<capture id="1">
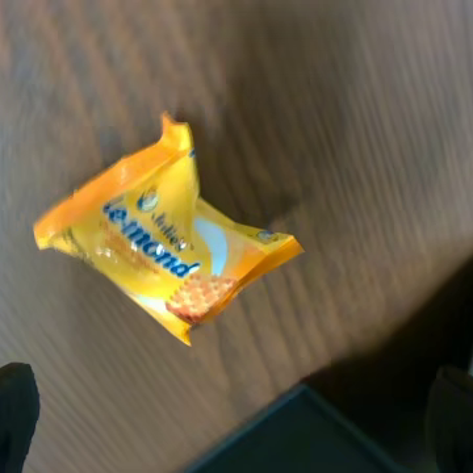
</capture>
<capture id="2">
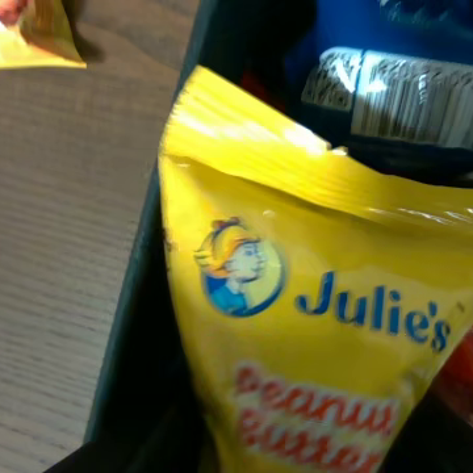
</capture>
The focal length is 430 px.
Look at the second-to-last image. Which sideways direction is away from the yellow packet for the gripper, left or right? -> right
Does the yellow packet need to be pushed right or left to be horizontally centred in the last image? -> left
